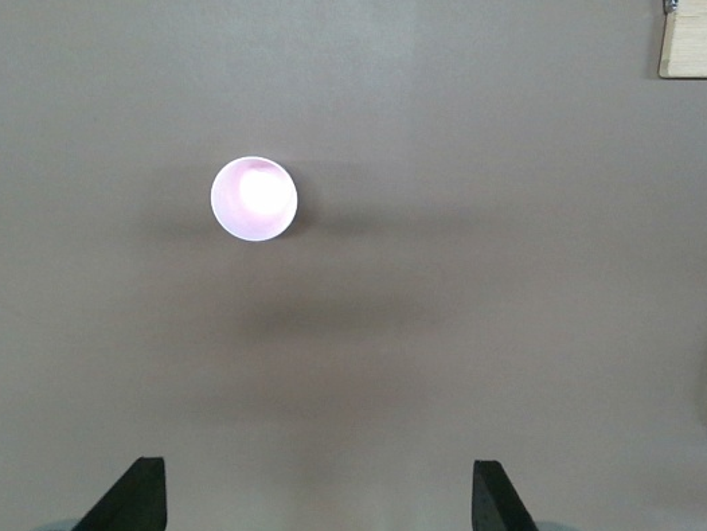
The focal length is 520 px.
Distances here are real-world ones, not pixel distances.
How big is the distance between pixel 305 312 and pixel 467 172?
231 millimetres

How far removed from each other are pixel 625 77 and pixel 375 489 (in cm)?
55.2

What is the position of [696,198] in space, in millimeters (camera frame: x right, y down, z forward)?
(375, -73, 565)

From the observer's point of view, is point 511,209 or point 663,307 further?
point 663,307

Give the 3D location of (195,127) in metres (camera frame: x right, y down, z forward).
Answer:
(-0.159, -0.139, 0.524)

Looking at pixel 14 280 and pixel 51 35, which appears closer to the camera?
pixel 51 35

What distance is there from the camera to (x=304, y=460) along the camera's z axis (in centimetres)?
63.8

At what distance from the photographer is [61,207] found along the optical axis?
0.540 metres

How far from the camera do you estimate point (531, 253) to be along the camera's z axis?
57.5 cm

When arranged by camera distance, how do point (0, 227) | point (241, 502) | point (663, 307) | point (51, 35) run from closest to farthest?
1. point (51, 35)
2. point (0, 227)
3. point (663, 307)
4. point (241, 502)

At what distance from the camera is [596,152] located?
54.7cm

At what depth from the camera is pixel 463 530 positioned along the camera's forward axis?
2.225 ft

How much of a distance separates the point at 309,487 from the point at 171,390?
21.1 centimetres

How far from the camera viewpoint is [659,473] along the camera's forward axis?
2.185 ft

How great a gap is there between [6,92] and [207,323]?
0.302 metres

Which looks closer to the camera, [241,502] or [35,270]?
[35,270]

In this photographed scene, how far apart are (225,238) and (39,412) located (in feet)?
1.018

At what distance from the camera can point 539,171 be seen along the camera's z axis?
0.550 metres

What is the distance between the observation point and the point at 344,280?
57.5 cm

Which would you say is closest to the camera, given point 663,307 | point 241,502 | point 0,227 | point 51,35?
point 51,35

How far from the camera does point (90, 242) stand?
55.1 centimetres

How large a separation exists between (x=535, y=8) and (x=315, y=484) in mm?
588

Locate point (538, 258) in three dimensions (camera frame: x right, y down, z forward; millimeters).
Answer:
(205, -7, 577)
